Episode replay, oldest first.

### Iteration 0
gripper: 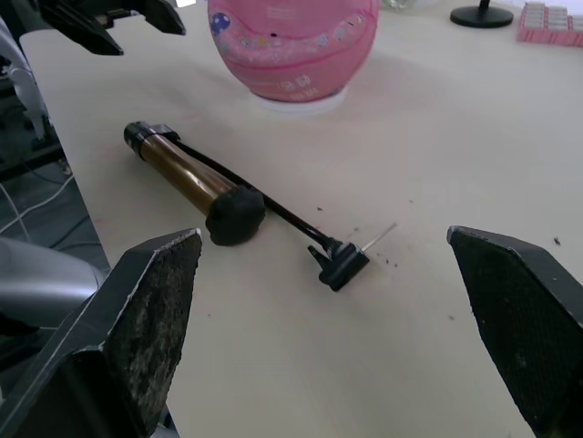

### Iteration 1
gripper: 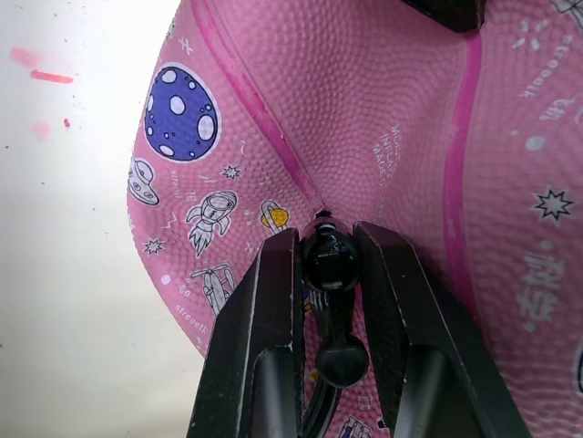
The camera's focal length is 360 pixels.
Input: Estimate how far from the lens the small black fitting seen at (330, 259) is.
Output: approx. 93 millimeters
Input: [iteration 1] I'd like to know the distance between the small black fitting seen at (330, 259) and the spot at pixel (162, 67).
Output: approx. 63 millimeters
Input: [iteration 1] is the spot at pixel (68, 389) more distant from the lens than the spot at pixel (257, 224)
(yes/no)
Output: yes
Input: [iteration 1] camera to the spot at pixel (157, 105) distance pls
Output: approx. 88 millimeters
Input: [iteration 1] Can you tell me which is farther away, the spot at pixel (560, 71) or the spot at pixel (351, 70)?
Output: the spot at pixel (351, 70)
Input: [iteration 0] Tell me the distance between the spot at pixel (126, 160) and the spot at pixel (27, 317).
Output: approx. 213 millimeters
